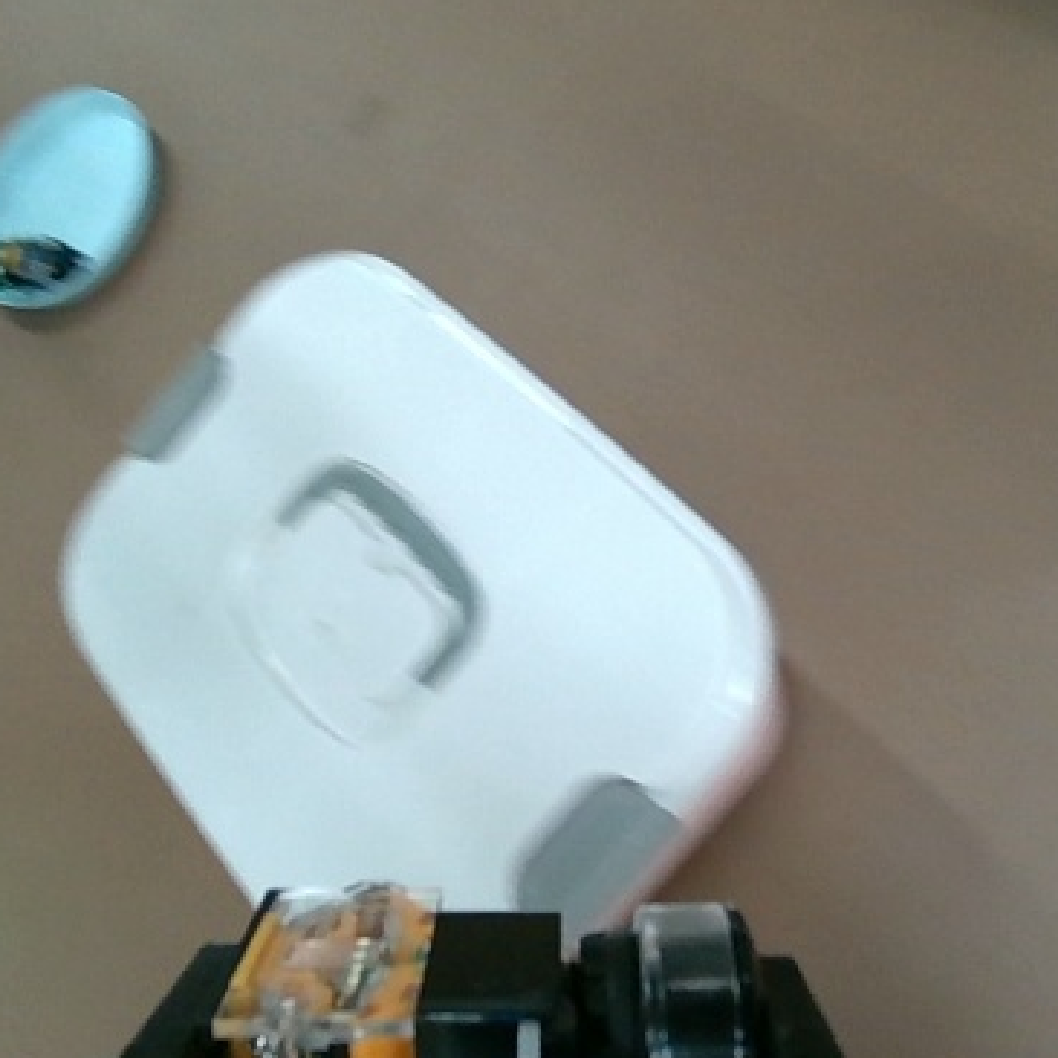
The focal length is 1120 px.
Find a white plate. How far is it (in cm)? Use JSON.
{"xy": [70, 171], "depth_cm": 84.1}
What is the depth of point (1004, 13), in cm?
59.3
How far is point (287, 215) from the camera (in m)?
0.767
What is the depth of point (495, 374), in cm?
45.7
